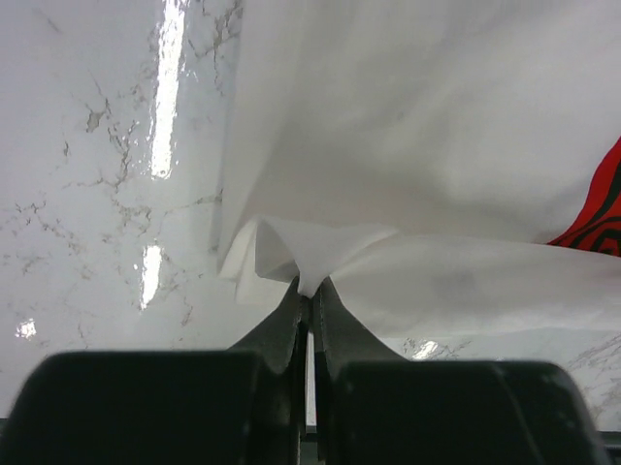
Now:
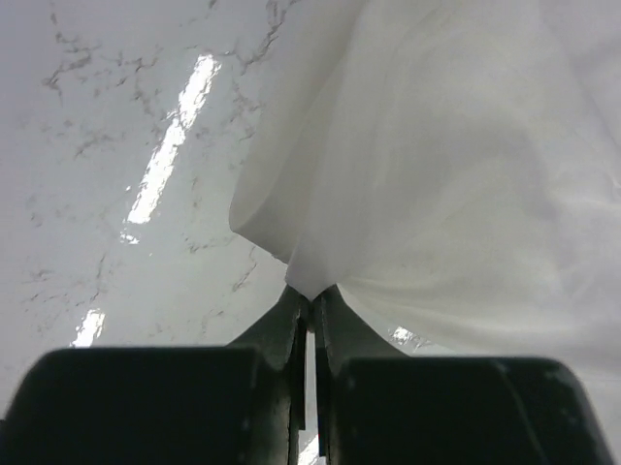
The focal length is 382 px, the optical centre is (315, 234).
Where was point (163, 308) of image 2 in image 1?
[138, 344]
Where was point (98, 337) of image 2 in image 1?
hidden
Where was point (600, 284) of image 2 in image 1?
[492, 267]
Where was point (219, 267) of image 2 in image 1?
[165, 314]
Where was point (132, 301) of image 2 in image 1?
[114, 345]
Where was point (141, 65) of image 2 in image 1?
[36, 207]
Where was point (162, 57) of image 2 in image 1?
[49, 198]
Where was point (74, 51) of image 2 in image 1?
out of view
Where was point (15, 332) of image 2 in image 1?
hidden
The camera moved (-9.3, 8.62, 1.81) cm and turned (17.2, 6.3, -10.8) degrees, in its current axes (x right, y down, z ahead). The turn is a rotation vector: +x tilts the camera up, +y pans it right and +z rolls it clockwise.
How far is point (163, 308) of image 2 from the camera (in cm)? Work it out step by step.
In image 1: (138, 344)
Lens distortion: small
Without the rotation = (138, 344) rotated by (-17.2, -6.3, 10.8) degrees = (20, 447)
Disparity in x = 20 - 163 = -143 px
Pixels from centre = 20 - 315 = -295 px
Depth = (focal length * move right - pixels from centre * move ahead) / disparity = (382 * (-9.3) - (-295) * 1.81) / (-143) = (-3552.6 - (-533.95)) / (-143) = -3018.65 / (-143) = 21.1 cm
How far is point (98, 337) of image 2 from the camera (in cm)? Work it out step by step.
In image 1: hidden, so can't triangulate
Depth by eye: about 20.9 cm
